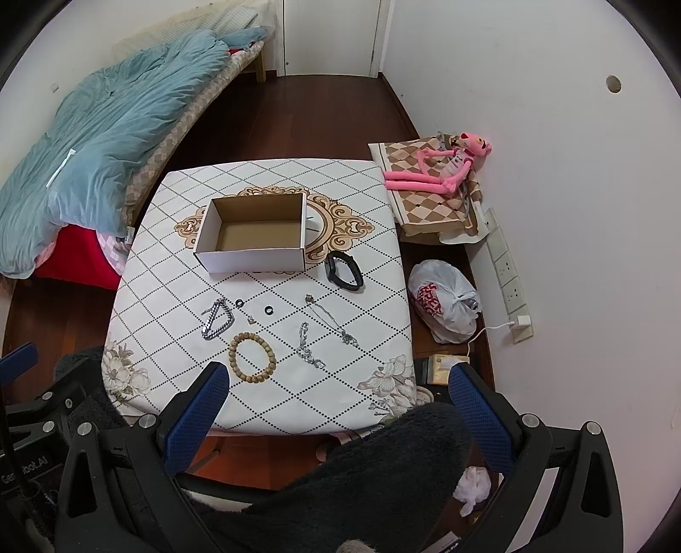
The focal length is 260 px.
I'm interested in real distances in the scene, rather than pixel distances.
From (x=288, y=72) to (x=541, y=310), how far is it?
2632 millimetres

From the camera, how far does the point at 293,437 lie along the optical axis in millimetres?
708

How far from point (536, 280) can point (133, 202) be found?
1.154 meters

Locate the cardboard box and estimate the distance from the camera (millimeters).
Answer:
(255, 236), 474 millimeters

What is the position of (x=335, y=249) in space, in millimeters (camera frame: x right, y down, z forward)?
(-5, -74, 476)

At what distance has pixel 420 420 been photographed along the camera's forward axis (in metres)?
0.318

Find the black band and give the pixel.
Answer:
(344, 271)

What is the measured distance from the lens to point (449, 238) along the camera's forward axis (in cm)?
82.5

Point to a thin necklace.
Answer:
[330, 317]

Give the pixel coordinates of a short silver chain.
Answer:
[304,350]

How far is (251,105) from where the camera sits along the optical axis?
1520mm

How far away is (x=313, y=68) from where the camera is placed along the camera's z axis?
1.788 metres

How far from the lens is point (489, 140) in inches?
26.93

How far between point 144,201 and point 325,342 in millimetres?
743

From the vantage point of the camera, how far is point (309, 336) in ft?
1.327

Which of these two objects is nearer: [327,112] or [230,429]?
[230,429]

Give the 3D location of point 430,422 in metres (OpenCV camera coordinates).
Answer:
(0.127, 0.183, 0.311)

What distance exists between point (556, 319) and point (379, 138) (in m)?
1.362

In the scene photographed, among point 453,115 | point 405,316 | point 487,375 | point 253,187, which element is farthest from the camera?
point 453,115

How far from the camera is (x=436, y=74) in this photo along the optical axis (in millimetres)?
919

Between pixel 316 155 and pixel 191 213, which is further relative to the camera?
pixel 316 155
